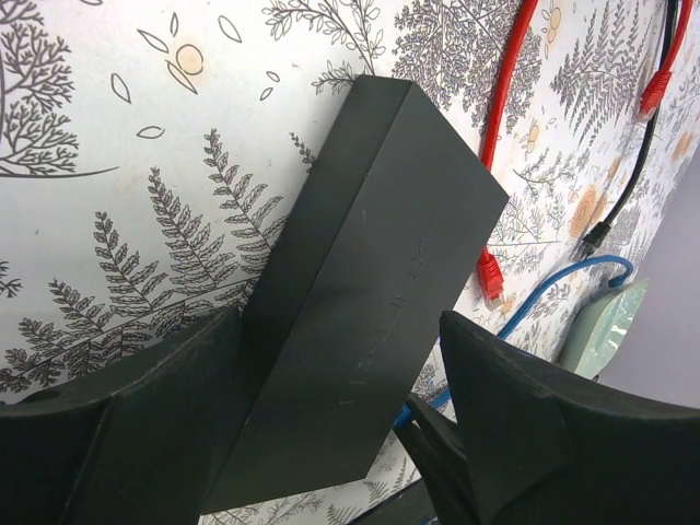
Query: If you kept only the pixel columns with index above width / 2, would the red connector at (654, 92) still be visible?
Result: Yes.
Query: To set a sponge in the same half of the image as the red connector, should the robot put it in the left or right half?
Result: Right.
